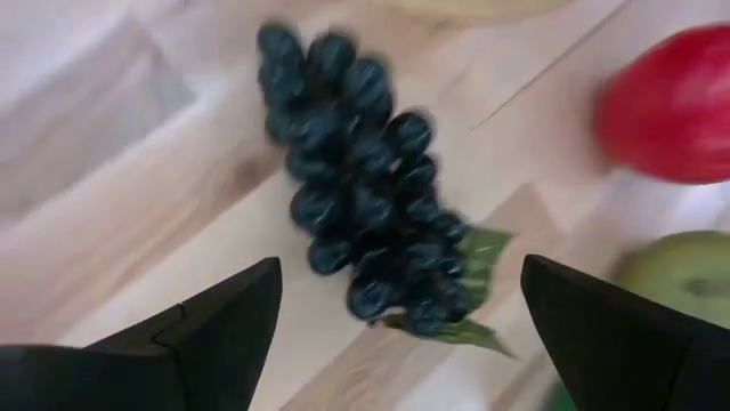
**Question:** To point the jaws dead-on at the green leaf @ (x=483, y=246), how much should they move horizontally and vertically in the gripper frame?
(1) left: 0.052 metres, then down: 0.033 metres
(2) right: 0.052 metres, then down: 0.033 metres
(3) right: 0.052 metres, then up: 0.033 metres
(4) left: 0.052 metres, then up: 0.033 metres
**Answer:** 2

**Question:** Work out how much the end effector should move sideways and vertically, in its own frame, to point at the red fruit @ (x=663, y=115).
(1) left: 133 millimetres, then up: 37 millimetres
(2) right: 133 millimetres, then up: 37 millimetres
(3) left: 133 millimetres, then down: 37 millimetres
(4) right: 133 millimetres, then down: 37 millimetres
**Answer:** 2

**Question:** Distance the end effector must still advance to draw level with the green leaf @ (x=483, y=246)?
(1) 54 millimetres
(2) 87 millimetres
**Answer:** 2

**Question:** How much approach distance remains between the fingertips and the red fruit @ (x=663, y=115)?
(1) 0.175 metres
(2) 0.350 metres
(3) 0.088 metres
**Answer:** 3

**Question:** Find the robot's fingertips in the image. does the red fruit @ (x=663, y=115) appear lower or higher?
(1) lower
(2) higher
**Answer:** 2

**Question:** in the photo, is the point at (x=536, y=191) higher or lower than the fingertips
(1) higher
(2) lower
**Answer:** 1

